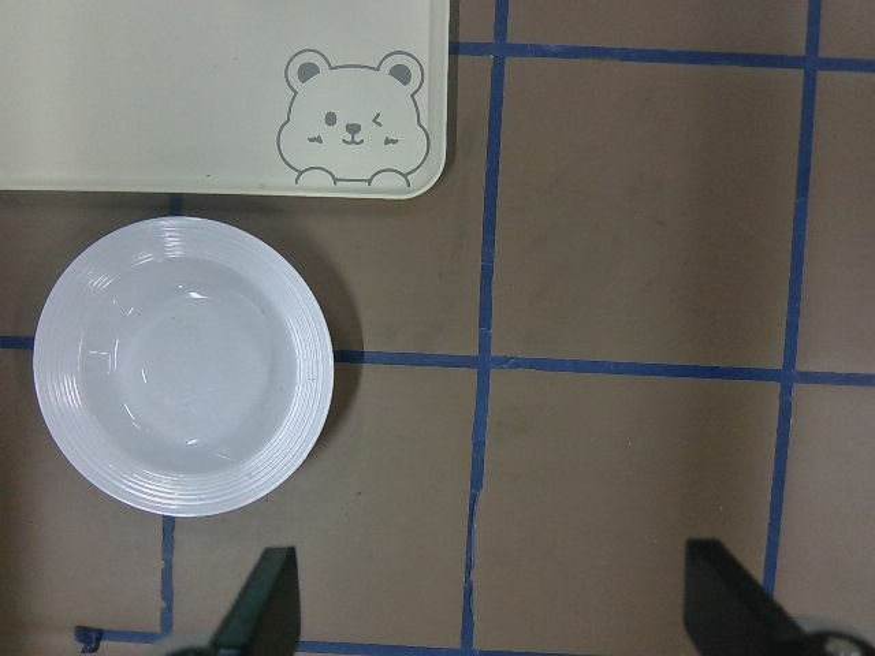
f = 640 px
Gripper needs to go left or right to reach the tray at column 198, row 96?
Answer: Left
how much left or right till im lined up with the plate at column 183, row 361
Spell it out.
Answer: Left: two hundred thirteen millimetres
Estimate how far from the lens the tray at column 198, row 96 is. Spell it out.
Answer: Four hundred eighty-six millimetres
Quick check: fingertips to the plate at column 183, row 361, along the approach axis, how far? Spell it out.
Answer: Three hundred thirty-six millimetres
Looking at this wrist-camera photo, should the end effector go up or down to be pointed right at the tray at column 198, row 96?
Answer: Up
